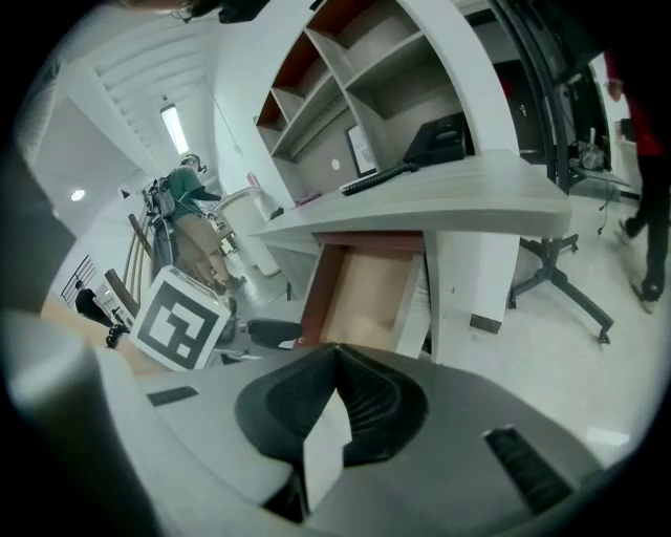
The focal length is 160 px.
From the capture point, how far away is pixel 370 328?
244 mm

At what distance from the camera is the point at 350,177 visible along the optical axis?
642mm

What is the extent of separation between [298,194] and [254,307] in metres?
0.955

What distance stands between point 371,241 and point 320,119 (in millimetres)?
681

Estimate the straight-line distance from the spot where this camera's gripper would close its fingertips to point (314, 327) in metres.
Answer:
0.229

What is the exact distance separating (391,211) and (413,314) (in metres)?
0.114

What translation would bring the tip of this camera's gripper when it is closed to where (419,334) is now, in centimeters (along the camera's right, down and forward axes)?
(10.8, 3.4, 6.8)

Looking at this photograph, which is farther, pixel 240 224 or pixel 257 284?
pixel 257 284

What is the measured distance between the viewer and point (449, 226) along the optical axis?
0.070m

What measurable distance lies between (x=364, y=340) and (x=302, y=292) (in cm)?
80.2

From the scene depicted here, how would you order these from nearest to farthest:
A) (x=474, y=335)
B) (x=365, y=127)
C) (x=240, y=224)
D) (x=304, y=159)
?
(x=365, y=127), (x=474, y=335), (x=304, y=159), (x=240, y=224)

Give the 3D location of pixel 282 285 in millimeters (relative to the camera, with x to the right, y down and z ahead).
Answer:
(-460, 177, 1249)

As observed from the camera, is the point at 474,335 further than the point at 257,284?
No

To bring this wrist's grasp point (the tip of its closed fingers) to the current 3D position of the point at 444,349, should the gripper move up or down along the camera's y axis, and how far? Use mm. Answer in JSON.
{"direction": "down", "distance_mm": 111}

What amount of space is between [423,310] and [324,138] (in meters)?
0.768

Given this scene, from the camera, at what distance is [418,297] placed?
0.155 metres

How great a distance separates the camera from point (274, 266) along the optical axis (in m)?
1.375

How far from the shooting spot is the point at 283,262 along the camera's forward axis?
0.895m

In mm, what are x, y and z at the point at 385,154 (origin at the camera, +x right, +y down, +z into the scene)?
(140, -328, 406)

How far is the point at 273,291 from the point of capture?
1.256 metres

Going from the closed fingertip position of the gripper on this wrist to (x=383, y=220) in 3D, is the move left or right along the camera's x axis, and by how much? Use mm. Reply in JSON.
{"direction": "right", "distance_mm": 36}

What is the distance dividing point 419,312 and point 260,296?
137.9 cm

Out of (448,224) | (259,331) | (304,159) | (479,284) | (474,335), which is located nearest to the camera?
(448,224)

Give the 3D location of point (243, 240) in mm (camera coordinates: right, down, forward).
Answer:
(-831, -207, 1255)

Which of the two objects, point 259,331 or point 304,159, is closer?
point 259,331

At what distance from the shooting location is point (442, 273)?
0.149 metres

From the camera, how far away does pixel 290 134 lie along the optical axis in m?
0.592
